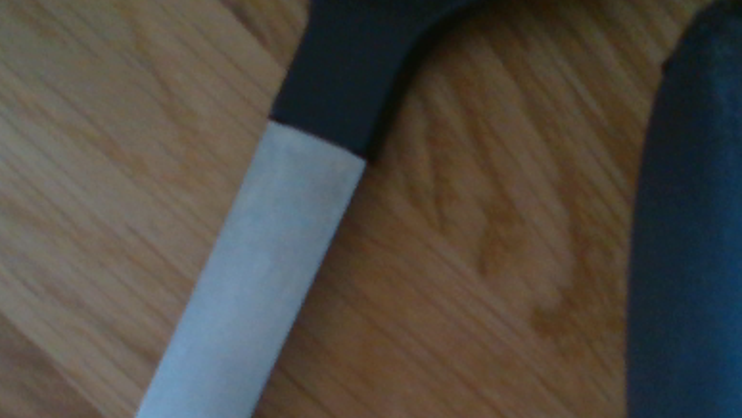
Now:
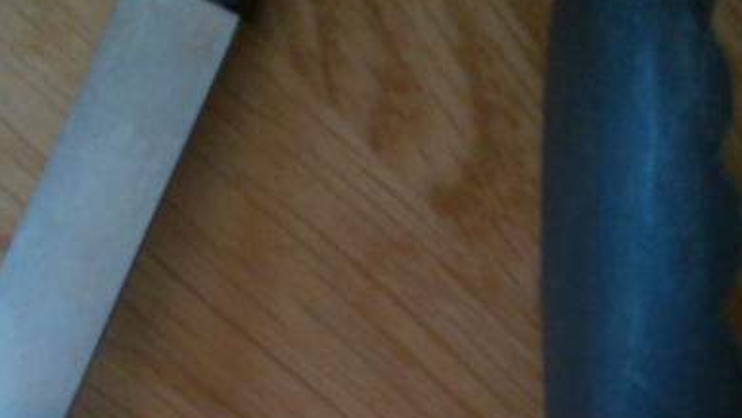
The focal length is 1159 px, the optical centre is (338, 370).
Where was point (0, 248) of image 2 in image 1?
[147, 361]
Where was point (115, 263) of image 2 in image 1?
[252, 380]
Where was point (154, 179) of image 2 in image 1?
[288, 305]
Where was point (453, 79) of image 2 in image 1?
[554, 214]
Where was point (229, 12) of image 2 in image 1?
[356, 157]
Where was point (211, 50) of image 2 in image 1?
[340, 191]
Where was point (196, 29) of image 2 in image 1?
[327, 172]
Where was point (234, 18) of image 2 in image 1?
[361, 163]
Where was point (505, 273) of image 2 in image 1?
[599, 389]
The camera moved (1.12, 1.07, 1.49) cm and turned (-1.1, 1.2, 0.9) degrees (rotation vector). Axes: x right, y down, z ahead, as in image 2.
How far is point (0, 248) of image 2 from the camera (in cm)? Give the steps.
Same point in image 1: (147, 361)
Lens distortion: small
Corrected for the turn = (147, 361) rotated by (1.1, -1.2, -0.9) degrees = (122, 342)
Disparity in x = 122 - 0 = 122 px
Pixels from centre = 122 - 338 = -216 px
Depth = (focal length * move right - pixels from centre * move ahead) / disparity = (1159 * 1.12 - (-216) * 1.49) / 122 = (1298.08 - (-321.84)) / 122 = 1619.92 / 122 = 13.3 cm
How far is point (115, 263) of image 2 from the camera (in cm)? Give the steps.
Same point in image 1: (252, 380)
Lens distortion: small
Corrected for the turn = (252, 380) rotated by (1.1, -1.2, -0.9) degrees = (228, 359)
Disparity in x = 228 - 115 = 113 px
Pixels from centre = 228 - 338 = -110 px
Depth = (focal length * move right - pixels from centre * move ahead) / disparity = (1159 * 1.12 - (-110) * 1.49) / 113 = (1298.08 - (-163.9)) / 113 = 1461.98 / 113 = 12.9 cm
